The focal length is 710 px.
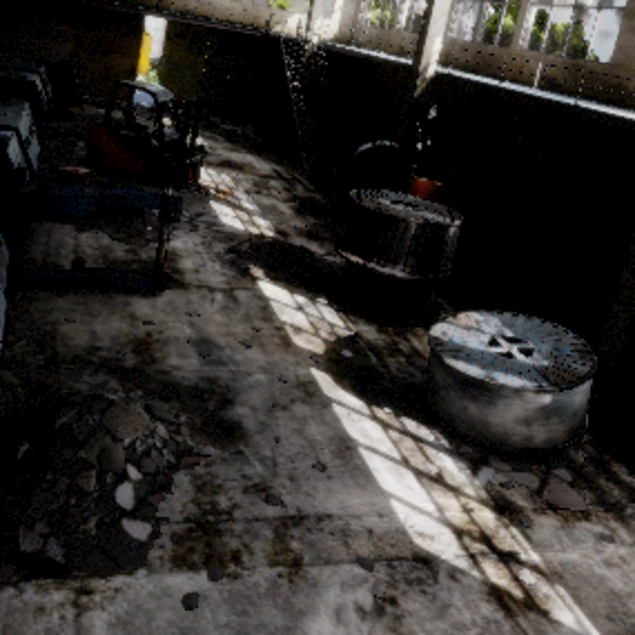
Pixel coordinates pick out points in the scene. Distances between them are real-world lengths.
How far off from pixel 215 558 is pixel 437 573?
6.74ft

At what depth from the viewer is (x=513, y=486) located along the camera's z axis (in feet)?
28.5

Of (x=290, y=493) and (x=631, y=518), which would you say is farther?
(x=631, y=518)

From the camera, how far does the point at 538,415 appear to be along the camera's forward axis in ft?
29.4

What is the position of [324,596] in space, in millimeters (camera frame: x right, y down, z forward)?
(34, 2266, 6593)

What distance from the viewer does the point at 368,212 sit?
1220 centimetres

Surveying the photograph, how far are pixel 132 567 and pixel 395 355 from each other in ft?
19.0

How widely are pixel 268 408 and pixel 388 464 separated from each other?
1586 mm

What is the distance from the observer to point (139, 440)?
24.4 feet

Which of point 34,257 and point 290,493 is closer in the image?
point 290,493

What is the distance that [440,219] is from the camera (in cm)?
1237

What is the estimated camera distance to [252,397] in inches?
364

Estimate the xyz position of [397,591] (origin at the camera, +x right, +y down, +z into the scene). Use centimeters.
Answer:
(68, 230, 684)

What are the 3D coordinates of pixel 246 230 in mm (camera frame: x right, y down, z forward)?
(-1591, -1975, 15589)

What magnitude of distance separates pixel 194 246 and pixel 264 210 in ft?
12.5

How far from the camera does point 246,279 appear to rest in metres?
12.9

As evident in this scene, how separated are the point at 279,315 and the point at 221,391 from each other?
276 centimetres

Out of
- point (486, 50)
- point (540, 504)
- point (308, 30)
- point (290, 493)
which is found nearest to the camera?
point (290, 493)

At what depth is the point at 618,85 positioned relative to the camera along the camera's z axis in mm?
15905

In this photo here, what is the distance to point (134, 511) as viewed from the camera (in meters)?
6.95

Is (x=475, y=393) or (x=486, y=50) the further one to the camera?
(x=486, y=50)

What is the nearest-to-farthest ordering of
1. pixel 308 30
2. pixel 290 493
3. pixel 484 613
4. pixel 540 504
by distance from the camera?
pixel 484 613 → pixel 290 493 → pixel 540 504 → pixel 308 30

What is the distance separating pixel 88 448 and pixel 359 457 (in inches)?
120
